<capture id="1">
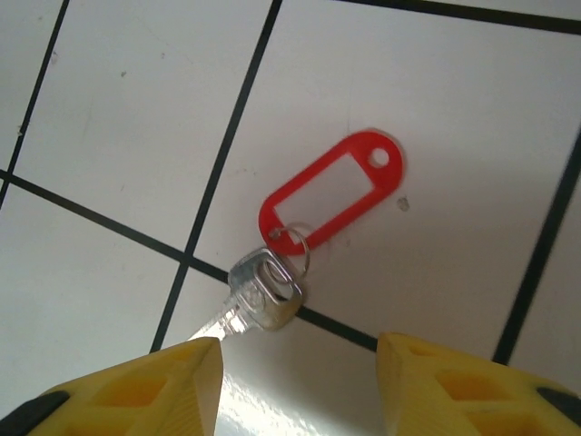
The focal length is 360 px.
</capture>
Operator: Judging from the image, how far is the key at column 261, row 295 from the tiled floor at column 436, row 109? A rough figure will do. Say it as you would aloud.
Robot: eight centimetres
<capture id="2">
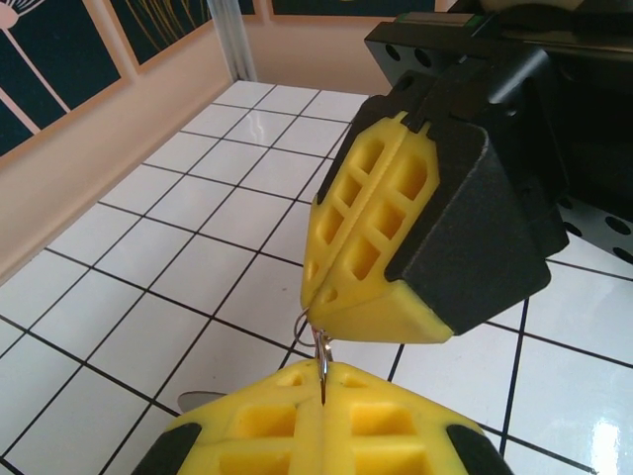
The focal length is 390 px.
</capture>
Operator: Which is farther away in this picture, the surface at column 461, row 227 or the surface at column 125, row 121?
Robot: the surface at column 125, row 121
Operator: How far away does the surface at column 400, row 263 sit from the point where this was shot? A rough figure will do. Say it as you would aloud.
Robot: nine centimetres
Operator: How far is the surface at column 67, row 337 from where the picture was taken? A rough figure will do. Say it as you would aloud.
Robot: forty-four centimetres
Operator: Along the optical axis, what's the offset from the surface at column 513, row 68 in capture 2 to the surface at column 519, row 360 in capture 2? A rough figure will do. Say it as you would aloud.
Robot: twenty-seven centimetres
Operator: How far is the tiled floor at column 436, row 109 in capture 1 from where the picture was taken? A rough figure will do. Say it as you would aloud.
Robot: ten centimetres
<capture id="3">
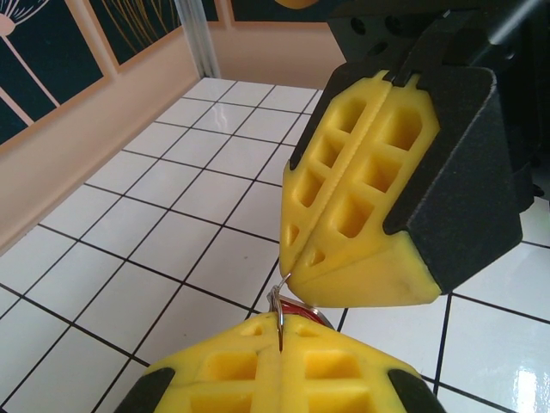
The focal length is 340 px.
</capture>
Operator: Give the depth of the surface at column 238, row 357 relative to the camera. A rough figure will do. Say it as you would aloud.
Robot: seven centimetres
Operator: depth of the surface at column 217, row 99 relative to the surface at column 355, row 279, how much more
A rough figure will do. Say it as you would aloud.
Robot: sixty-six centimetres
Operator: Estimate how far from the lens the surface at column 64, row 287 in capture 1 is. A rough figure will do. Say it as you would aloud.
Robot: fourteen centimetres
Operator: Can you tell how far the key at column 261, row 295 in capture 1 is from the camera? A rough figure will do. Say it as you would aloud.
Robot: twelve centimetres
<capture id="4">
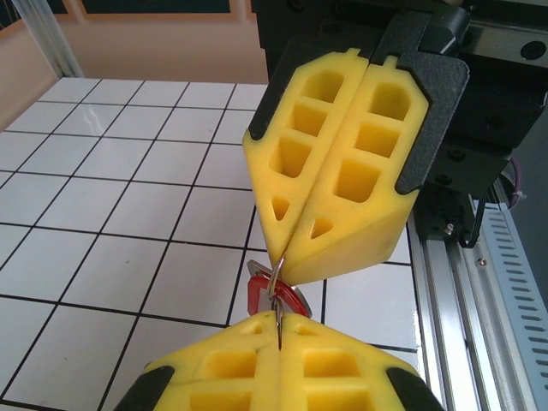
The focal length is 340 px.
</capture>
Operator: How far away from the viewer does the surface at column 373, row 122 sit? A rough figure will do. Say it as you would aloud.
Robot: nine centimetres
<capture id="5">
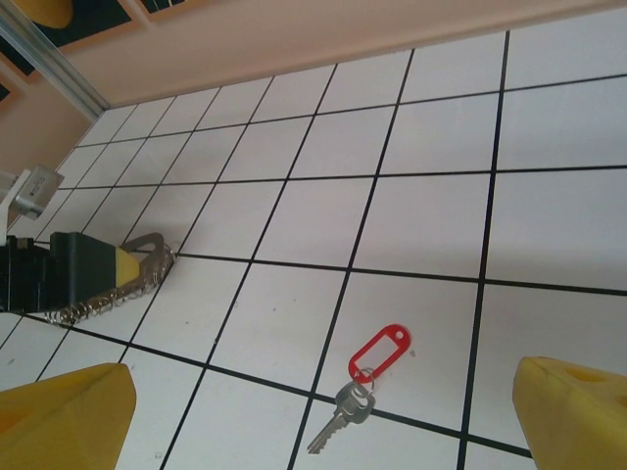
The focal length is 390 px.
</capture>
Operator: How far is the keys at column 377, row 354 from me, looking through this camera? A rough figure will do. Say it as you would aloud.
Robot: twenty-six centimetres
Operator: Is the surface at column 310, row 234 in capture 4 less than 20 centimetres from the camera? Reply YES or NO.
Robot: YES
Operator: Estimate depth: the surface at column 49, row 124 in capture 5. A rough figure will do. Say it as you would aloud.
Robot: seventy-three centimetres
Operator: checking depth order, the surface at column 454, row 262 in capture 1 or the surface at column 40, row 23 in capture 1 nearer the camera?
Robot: the surface at column 454, row 262 in capture 1
